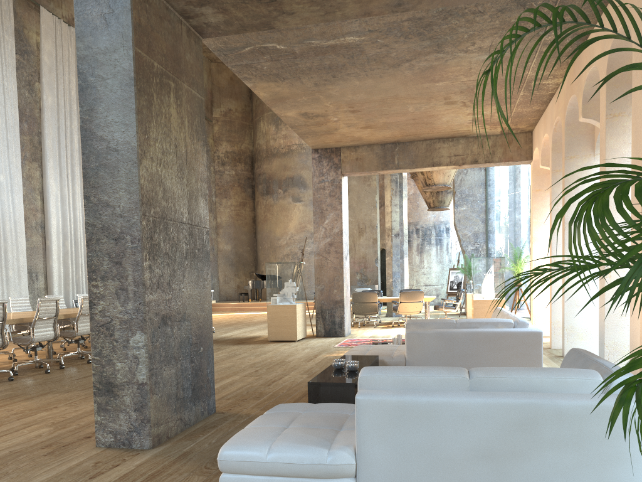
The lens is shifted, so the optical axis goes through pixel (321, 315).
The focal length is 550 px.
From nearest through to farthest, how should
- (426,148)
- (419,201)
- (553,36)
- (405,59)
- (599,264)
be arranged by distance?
(599,264), (553,36), (405,59), (426,148), (419,201)

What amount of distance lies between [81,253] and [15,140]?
3580 mm

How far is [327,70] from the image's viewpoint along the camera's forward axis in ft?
23.2

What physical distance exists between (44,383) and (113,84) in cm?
423

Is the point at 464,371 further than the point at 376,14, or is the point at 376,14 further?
the point at 376,14

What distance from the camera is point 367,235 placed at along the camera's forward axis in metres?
18.1

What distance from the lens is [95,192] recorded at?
151 inches

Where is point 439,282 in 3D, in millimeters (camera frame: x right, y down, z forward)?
(5166, -1434, 24083)

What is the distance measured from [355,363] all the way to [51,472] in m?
2.47

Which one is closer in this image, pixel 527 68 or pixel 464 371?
pixel 464 371

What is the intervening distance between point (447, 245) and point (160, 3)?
21118mm

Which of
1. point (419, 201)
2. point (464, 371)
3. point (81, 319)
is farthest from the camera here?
point (419, 201)

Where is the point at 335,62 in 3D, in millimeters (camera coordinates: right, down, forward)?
(175, -3131, 6822)

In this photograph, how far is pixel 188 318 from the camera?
4443 mm

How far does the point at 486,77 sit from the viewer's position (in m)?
1.45

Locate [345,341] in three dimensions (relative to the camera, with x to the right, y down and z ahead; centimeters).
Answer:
(46, 49, 1041)

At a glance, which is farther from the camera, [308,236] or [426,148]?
[308,236]

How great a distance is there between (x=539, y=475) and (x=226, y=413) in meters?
3.07

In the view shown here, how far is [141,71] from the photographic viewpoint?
3792mm

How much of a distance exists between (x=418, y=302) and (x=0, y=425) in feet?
32.9

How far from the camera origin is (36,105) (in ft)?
48.4

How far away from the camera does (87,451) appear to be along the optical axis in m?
3.86

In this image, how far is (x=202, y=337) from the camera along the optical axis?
469 centimetres
